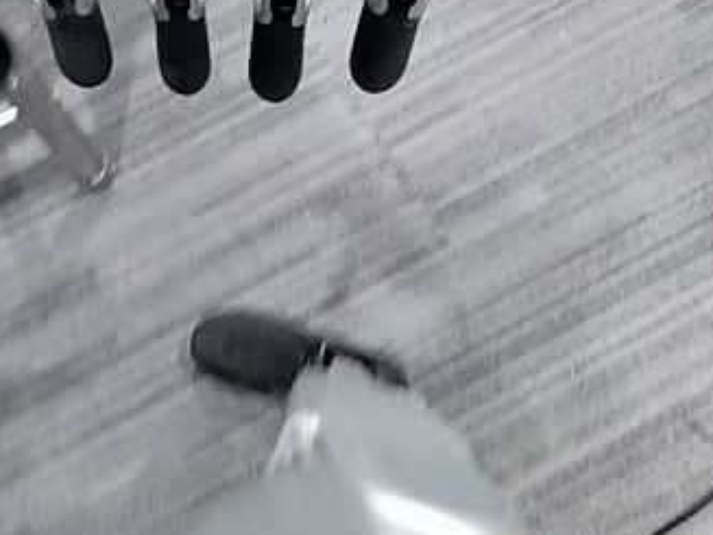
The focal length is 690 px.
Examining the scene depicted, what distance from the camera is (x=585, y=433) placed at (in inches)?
23.48

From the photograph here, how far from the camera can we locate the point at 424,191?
61.9cm

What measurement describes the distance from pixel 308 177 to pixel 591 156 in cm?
24.2

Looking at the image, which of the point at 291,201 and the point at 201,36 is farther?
the point at 291,201

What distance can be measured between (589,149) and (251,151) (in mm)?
291

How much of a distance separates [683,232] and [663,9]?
0.679ft

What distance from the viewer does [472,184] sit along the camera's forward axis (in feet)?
2.05

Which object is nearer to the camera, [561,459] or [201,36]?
[201,36]

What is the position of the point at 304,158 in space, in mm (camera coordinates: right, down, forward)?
(-47, -98, 616)

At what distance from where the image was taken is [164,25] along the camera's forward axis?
16.5 cm

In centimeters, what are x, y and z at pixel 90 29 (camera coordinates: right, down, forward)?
(-6.5, -5.9, 15.7)

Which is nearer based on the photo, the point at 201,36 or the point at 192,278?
the point at 201,36

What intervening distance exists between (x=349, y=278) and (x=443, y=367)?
10.4 centimetres

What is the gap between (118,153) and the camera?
60.7cm

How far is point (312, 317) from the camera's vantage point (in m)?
0.59

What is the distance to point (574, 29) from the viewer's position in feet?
2.17

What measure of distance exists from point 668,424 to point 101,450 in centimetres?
45.0

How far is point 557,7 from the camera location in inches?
26.14

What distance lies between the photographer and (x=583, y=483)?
0.59 meters

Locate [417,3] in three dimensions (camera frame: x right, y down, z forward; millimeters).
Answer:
(13, -59, 156)

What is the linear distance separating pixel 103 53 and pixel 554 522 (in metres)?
0.53
